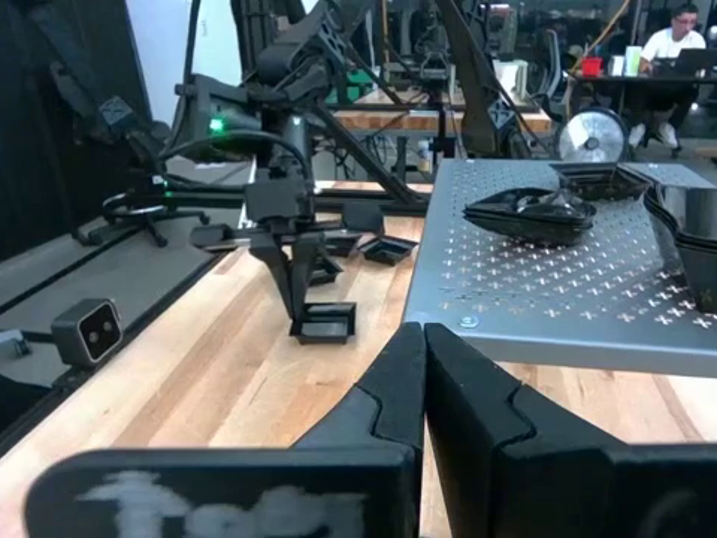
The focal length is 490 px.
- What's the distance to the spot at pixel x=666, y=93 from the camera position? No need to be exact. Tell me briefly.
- Seen from the camera, the spot at pixel x=666, y=93 lies at a depth of 340 cm.
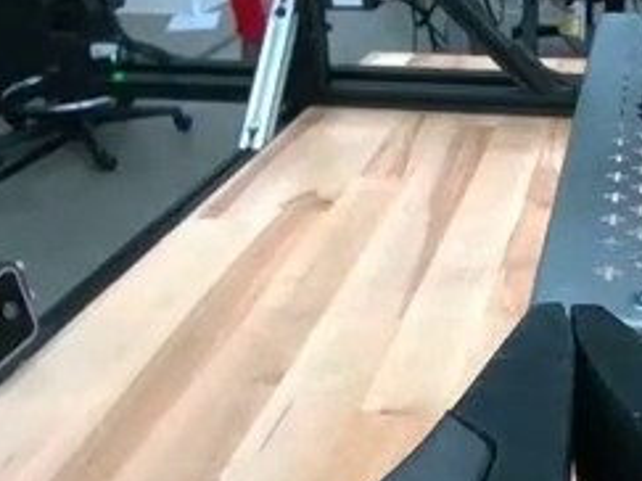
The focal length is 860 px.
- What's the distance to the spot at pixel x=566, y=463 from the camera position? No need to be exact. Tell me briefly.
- Seen from the camera, the spot at pixel x=566, y=463 lies at a depth of 7 cm.
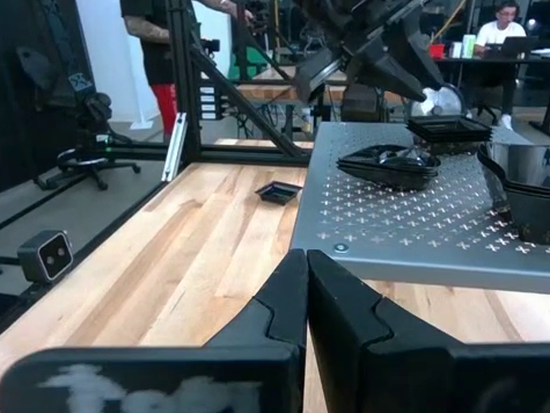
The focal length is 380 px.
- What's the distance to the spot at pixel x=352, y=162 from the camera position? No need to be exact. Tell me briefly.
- Seen from the camera, the spot at pixel x=352, y=162 lies at a depth of 27 cm.
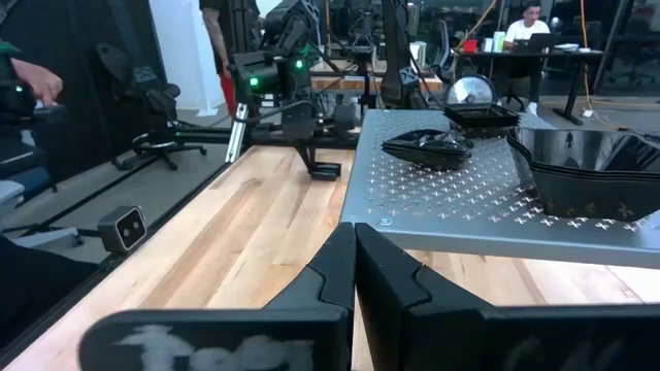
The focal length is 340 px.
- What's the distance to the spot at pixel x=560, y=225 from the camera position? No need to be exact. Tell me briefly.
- Seen from the camera, the spot at pixel x=560, y=225 lies at a depth of 20 cm.
